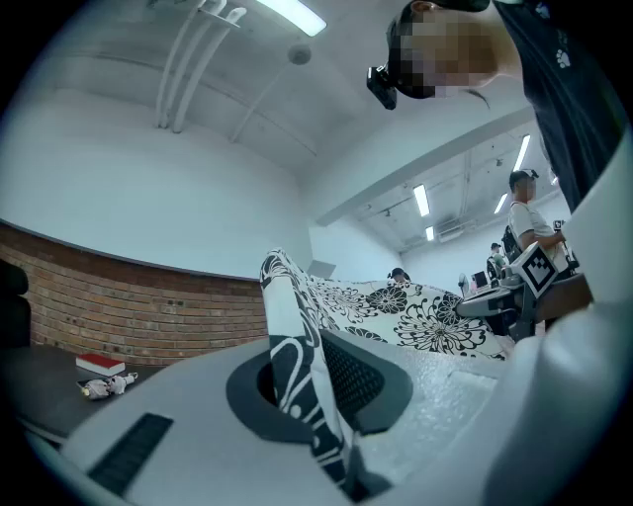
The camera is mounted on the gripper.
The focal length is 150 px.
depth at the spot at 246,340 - 52.0 cm
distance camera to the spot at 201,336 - 43.8 cm
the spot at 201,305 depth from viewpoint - 44.6 cm
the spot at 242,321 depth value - 53.2 cm
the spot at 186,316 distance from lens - 41.3 cm
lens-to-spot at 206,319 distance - 44.6 cm
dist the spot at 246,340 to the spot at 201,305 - 22.4 cm
